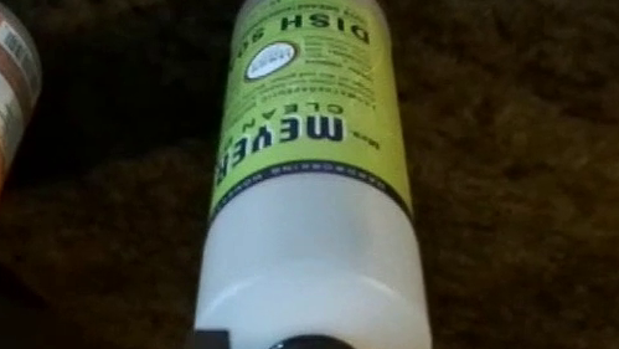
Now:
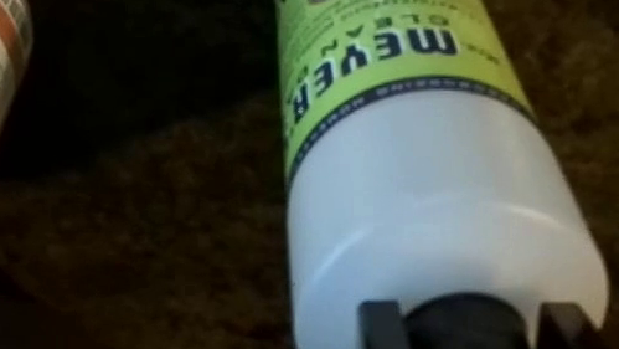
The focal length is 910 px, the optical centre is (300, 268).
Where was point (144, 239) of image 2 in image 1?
[132, 249]
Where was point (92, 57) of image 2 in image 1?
[91, 98]
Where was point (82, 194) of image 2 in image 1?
[80, 209]
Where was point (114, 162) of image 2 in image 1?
[108, 183]
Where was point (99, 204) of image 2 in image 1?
[94, 218]
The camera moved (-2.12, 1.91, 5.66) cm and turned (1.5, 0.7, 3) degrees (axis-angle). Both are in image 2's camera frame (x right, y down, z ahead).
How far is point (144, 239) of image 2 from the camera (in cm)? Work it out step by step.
Same point in image 1: (132, 249)
Lens distortion: small
Without the rotation = (132, 249) rotated by (-1.5, -0.7, -3) degrees = (120, 282)
Shift in y = 282 - 239 = 43 px
Pixels from centre = 282 - 268 = 14 px
Depth = (focal length · move down - pixels from centre · move ahead) / shift = (910 · 1.91 - 14 · 5.66) / 43 = (1738.1 - 79.24) / 43 = 1658.86 / 43 = 38.6 cm
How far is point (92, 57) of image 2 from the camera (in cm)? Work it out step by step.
Same point in image 1: (91, 98)
Lens distortion: small
Without the rotation = (91, 98) rotated by (-1.5, -0.7, -3) degrees = (72, 133)
Shift in y = 133 - 57 = 76 px
Pixels from centre = 133 - 268 = -135 px
Depth = (focal length · move down - pixels from centre · move ahead) / shift = (910 · 1.91 - (-135) · 5.66) / 76 = (1738.1 - (-764.1)) / 76 = 2502.2 / 76 = 32.9 cm
